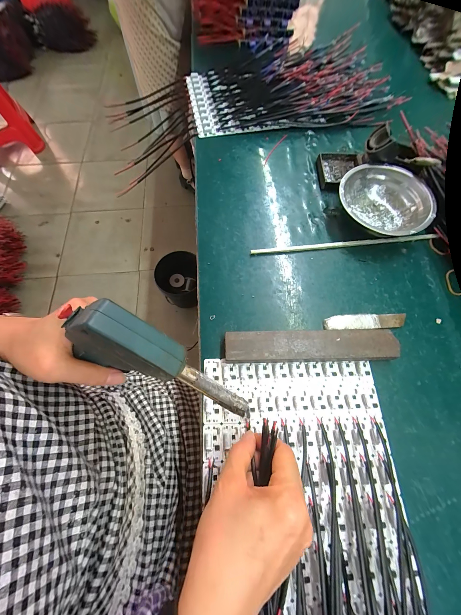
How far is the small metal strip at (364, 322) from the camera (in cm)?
28.7
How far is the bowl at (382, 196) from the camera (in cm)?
34.2
